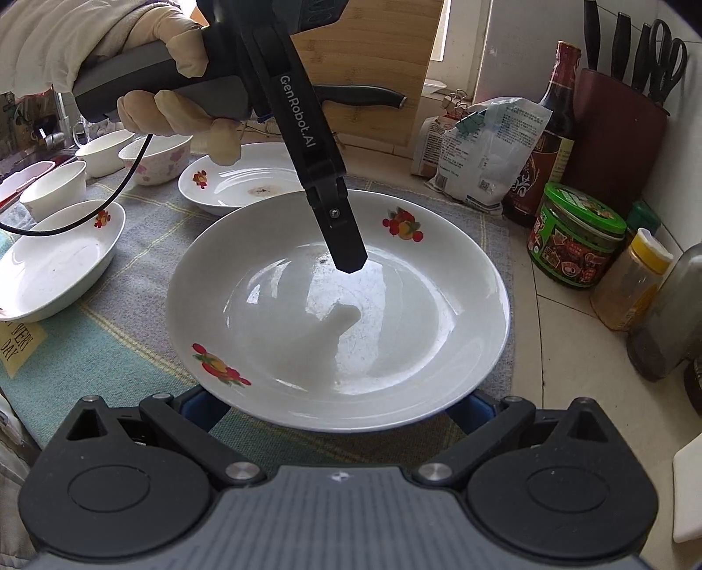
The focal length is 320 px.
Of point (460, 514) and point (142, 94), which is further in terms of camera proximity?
point (142, 94)

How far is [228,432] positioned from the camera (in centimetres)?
16.4

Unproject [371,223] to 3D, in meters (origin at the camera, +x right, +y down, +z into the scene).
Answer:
(0.021, -0.051, 0.214)

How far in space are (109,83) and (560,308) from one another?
396 mm

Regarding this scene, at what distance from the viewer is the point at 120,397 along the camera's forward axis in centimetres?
16.9

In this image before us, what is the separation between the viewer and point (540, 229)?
29.1 cm

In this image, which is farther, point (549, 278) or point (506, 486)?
point (549, 278)

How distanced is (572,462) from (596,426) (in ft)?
0.083

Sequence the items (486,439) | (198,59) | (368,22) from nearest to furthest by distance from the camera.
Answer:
(486,439), (198,59), (368,22)

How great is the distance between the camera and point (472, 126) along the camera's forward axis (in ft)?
1.065

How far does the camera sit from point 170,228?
29.9 centimetres

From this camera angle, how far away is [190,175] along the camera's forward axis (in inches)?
12.99

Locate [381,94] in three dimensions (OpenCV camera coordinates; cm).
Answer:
(5.0, -25.0, 33.8)

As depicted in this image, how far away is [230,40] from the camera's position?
0.121 meters

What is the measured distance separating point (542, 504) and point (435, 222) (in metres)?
0.181

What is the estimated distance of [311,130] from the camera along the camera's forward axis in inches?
4.81

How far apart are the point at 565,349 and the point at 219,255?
270mm

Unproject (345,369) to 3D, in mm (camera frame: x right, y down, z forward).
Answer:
(2, 31, 144)

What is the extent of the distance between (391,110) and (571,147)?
22.9 centimetres

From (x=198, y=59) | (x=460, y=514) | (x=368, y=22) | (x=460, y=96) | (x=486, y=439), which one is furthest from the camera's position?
(x=460, y=96)

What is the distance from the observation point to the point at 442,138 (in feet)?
1.177

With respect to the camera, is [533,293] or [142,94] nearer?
[142,94]

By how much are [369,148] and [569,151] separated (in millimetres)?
312
